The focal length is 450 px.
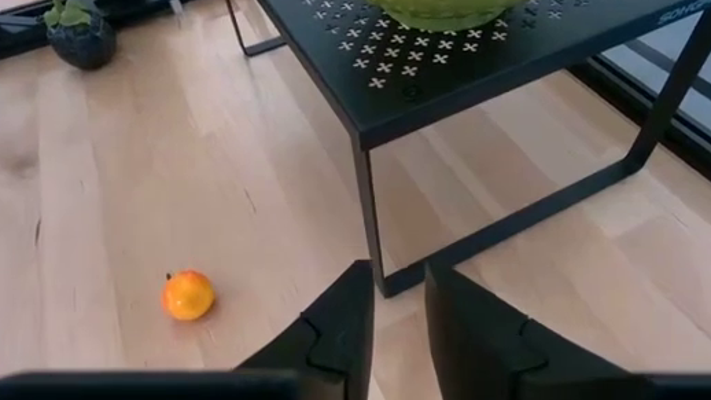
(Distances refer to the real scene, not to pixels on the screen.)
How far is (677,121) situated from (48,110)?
0.574 metres

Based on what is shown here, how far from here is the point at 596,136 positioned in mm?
366

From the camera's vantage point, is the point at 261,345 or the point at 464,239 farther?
the point at 464,239

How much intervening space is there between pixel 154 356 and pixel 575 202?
312mm

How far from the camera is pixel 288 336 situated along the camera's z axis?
0.068 m

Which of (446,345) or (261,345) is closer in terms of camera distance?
(446,345)

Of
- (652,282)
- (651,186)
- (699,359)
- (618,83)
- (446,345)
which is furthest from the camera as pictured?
(618,83)

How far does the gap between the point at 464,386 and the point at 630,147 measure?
0.330 metres

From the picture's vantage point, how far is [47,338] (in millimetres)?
301

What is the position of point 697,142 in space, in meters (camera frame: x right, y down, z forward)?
(0.257, -0.043, 0.328)

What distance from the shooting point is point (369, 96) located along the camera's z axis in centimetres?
18.9

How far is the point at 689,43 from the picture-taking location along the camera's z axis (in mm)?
265

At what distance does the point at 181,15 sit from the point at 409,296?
449mm

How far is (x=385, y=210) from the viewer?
1.115 ft

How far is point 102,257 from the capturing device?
0.338m

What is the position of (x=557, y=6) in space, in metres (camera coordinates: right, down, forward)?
(0.099, -0.094, 0.216)

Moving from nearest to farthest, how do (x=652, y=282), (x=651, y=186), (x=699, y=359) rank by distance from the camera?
1. (x=699, y=359)
2. (x=652, y=282)
3. (x=651, y=186)

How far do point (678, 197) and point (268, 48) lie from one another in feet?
1.313

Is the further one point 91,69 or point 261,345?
point 91,69

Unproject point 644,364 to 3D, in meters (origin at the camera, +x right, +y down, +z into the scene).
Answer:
(0.170, 0.097, 0.256)

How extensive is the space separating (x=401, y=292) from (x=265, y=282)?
3.73 inches

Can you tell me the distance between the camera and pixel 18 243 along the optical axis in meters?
0.352

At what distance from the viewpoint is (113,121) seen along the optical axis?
0.432 meters
